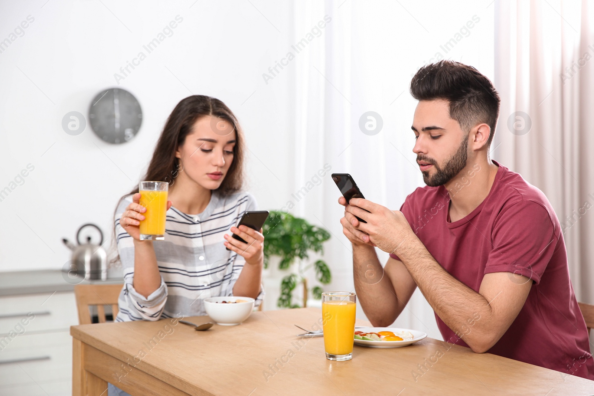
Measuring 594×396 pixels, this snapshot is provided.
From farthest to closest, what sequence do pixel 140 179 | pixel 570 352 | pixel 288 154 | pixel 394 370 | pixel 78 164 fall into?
pixel 288 154
pixel 78 164
pixel 140 179
pixel 570 352
pixel 394 370

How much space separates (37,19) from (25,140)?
2.25ft

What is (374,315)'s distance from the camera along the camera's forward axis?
1537 millimetres

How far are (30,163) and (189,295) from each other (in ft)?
5.74

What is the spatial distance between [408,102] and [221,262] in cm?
130

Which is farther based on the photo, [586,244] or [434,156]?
[586,244]

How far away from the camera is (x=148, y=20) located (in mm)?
3193

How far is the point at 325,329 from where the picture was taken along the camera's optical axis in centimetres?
110

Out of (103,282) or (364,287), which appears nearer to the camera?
(364,287)

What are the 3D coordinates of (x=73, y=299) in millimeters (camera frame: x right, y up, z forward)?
(-1101, -500, 2566)

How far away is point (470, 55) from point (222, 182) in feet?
3.91

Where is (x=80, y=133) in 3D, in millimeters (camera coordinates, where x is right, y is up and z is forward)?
(-1265, 377, 3039)

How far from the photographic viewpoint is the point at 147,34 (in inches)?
126

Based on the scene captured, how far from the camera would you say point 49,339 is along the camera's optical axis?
99.9 inches

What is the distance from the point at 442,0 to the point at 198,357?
1929mm

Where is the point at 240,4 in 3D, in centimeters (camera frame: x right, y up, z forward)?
(-38, 131, 353)

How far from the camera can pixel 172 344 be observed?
48.7 inches

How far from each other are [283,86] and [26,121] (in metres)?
1.69

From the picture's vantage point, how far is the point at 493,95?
1511 millimetres

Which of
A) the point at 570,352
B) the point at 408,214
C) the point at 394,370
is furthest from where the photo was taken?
the point at 408,214

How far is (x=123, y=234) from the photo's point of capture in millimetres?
1638

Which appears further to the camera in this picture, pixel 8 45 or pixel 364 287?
pixel 8 45

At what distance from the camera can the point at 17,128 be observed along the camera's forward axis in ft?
9.48
